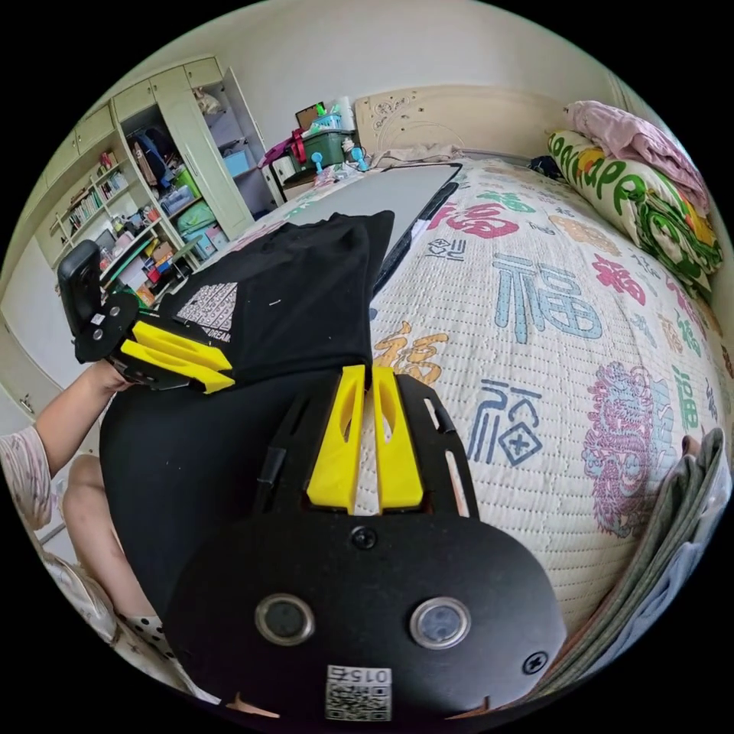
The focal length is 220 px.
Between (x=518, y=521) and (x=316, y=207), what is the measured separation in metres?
0.98

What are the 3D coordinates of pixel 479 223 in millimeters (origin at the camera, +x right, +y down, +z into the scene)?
(240, -322, 363)

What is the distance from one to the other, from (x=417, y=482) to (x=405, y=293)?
26.1 centimetres

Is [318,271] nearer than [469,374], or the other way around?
[469,374]

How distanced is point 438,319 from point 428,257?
0.477ft

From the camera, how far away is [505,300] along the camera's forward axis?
237 mm

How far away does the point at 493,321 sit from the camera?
8.85 inches

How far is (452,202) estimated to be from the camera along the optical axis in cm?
45.5

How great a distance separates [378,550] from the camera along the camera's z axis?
1.68 inches

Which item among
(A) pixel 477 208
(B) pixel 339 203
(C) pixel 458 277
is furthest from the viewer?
(B) pixel 339 203

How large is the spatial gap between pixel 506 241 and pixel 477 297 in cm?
19.8

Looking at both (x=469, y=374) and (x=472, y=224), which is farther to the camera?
(x=472, y=224)

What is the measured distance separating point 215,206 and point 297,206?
7.334ft

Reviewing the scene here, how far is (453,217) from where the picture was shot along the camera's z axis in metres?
0.40

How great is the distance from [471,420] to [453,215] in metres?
0.47

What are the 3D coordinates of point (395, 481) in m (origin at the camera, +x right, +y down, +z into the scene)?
(0.009, 0.034, 0.064)

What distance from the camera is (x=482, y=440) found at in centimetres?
16.5

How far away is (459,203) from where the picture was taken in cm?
44.6

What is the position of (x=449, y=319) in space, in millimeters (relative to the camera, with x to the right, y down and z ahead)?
(96, -63, 240)

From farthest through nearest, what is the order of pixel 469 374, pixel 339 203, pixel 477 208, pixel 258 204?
pixel 258 204 > pixel 339 203 > pixel 477 208 > pixel 469 374

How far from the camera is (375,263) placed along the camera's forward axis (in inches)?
11.74

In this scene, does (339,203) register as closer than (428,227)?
No

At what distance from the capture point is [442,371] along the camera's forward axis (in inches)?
8.17
